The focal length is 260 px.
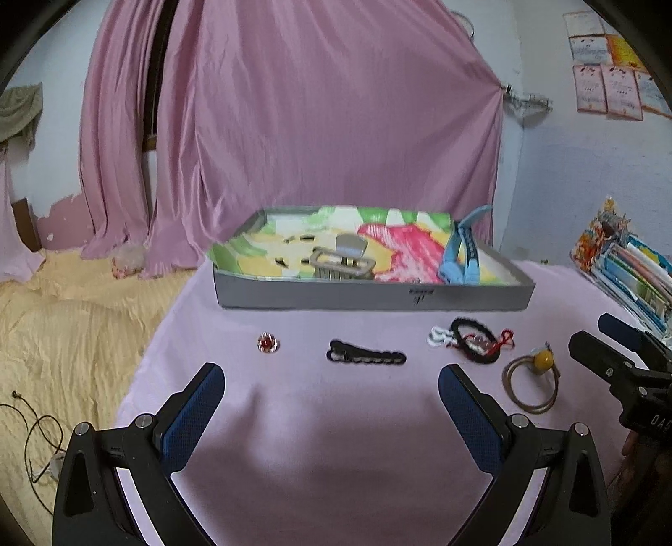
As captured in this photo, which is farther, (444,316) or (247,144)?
(247,144)

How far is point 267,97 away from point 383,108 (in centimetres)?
46.6

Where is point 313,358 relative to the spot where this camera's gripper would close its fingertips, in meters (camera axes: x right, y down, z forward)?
(-0.013, 0.011, 0.047)

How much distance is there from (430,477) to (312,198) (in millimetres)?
997

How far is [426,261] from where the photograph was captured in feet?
1.122

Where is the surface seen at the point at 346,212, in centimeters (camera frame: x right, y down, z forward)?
(2.3, -13.5, 41.9)

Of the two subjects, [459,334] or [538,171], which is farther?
[538,171]

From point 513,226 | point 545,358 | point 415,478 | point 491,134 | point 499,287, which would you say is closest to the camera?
point 415,478

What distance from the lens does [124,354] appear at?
1.463 feet

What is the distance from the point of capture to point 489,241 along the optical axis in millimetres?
1169

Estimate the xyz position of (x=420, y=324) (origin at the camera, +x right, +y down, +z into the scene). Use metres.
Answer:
(0.078, 0.028, 0.219)

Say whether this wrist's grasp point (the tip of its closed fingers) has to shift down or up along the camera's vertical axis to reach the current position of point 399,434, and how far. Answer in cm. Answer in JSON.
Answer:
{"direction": "down", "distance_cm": 4.6}

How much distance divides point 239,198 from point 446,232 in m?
0.760

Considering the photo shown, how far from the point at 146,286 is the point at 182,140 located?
0.575 m

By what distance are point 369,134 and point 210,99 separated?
0.656 m

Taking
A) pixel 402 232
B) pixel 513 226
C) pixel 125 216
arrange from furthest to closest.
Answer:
pixel 513 226
pixel 125 216
pixel 402 232

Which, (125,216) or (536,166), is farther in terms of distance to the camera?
(125,216)

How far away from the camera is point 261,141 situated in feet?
2.740

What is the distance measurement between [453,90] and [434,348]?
47.92 inches

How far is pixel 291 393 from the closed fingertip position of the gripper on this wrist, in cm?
4.1

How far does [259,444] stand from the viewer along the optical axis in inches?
4.60

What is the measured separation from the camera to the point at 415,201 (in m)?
1.034

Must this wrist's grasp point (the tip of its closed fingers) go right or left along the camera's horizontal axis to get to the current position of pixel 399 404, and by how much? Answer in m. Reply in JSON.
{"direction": "right", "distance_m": 0.042}

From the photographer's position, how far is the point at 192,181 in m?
0.795

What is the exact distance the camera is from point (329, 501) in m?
0.093

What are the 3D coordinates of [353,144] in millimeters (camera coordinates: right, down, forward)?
(85, -592, 910)

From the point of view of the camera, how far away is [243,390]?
147 millimetres
